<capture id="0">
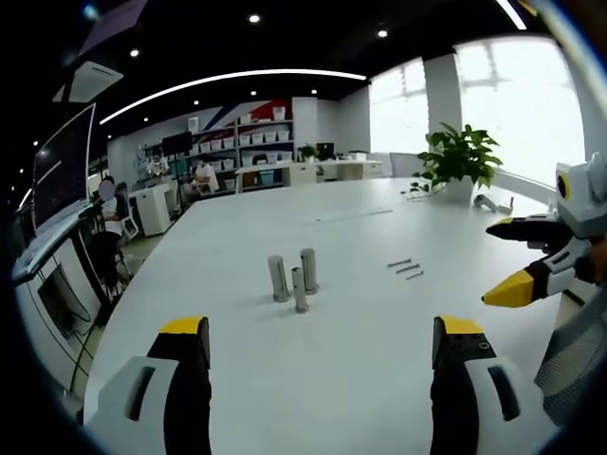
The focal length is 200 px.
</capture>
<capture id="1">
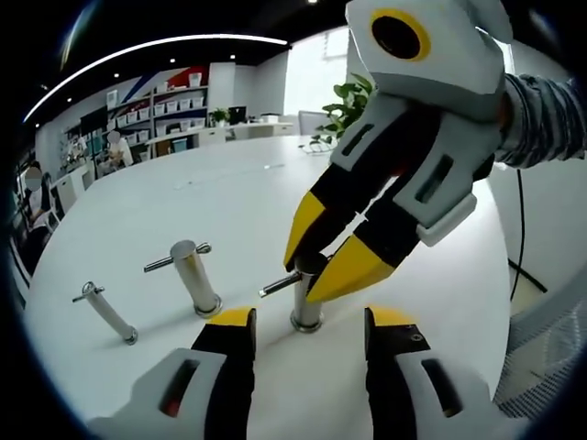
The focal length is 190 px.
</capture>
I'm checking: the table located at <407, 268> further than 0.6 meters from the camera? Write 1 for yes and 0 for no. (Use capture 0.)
0

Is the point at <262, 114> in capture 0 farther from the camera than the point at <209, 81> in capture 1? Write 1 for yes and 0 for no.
1

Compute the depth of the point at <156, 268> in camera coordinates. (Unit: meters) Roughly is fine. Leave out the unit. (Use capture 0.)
0.3

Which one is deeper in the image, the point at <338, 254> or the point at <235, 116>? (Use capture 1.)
point at <235, 116>

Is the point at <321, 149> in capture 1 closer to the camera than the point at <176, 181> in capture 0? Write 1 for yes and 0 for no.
1

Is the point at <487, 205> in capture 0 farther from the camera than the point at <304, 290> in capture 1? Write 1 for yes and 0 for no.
1

